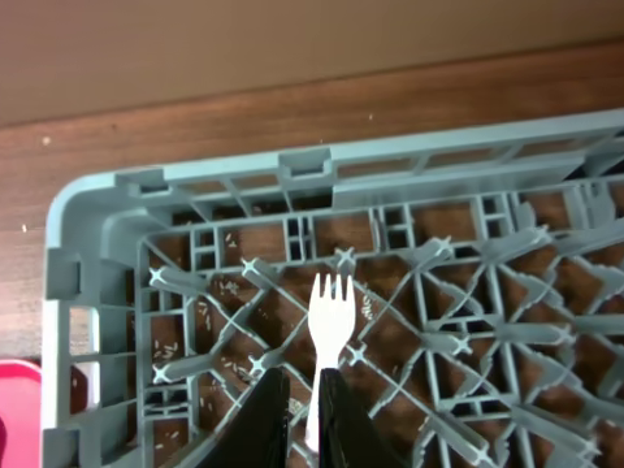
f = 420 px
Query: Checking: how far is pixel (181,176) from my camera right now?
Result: ~24.0 centimeters
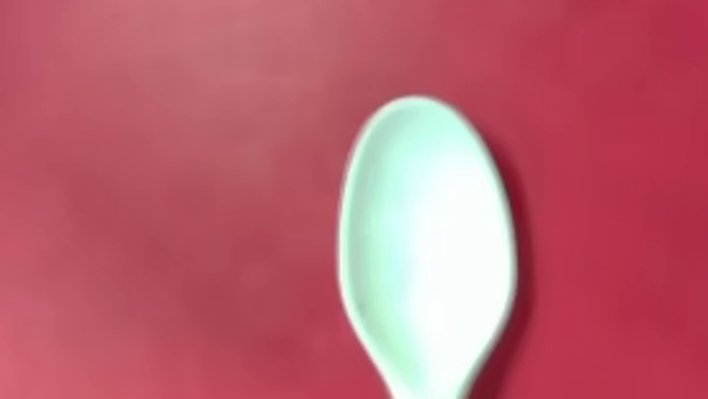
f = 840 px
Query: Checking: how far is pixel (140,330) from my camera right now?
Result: ~18.3 centimeters
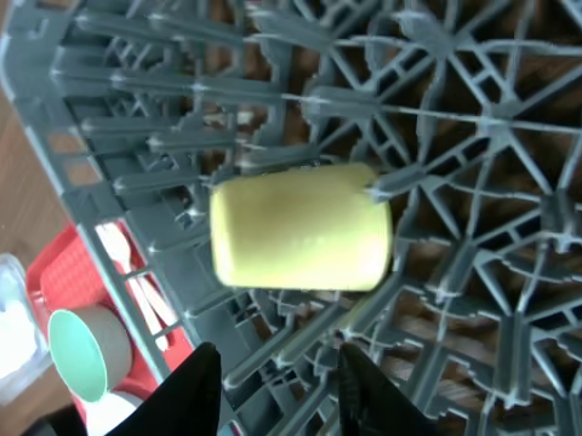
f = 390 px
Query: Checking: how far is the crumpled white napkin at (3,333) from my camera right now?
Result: ~59.5 centimeters
